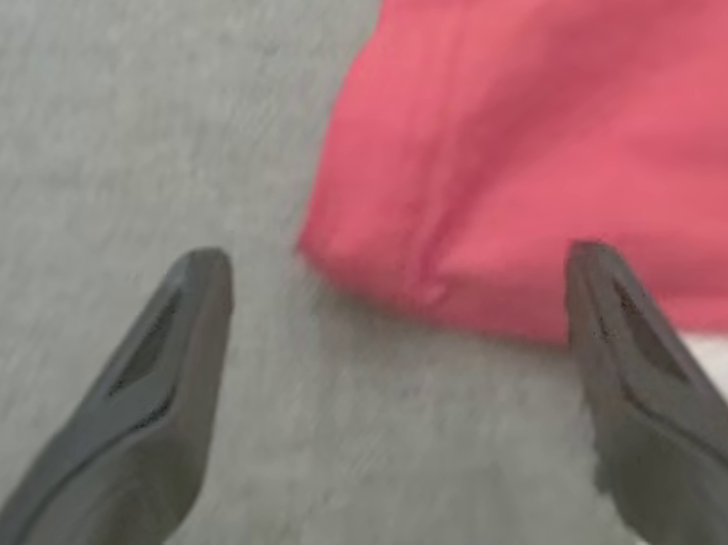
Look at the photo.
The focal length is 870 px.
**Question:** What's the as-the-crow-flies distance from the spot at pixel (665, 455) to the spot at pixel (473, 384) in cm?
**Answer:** roughly 5.7 centimeters

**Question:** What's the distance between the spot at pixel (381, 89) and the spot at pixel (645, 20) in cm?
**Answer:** roughly 5.1 centimeters

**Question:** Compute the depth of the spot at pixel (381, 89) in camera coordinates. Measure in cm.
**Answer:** roughly 13.9 centimeters

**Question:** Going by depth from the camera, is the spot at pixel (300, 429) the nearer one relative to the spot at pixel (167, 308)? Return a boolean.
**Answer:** false

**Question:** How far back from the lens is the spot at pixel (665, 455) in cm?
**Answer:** roughly 7.9 centimeters

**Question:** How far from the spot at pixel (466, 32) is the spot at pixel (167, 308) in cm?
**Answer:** roughly 7.7 centimeters

